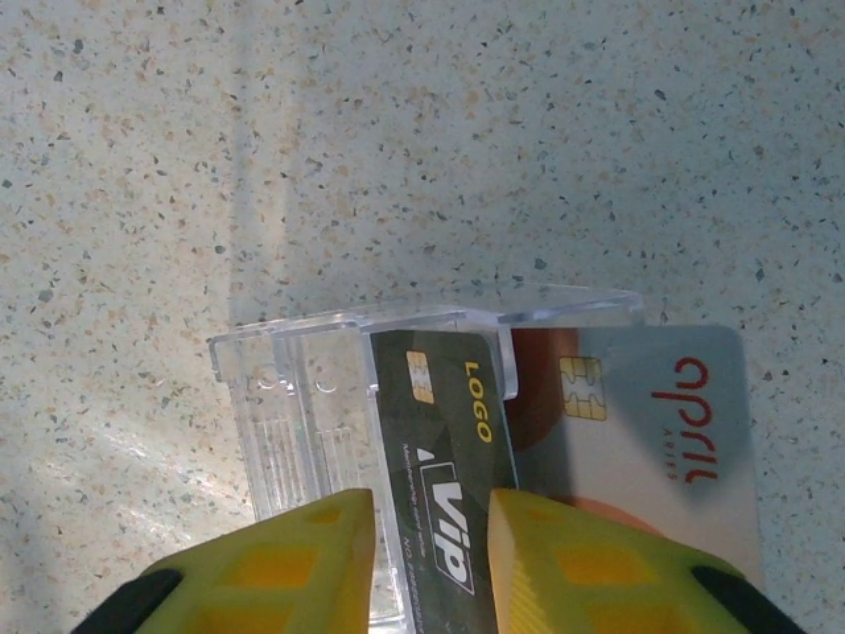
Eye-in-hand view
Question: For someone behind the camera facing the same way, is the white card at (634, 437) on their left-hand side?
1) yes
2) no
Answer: 2)

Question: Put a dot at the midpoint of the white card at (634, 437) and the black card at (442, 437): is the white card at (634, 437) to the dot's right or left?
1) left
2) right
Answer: 2)

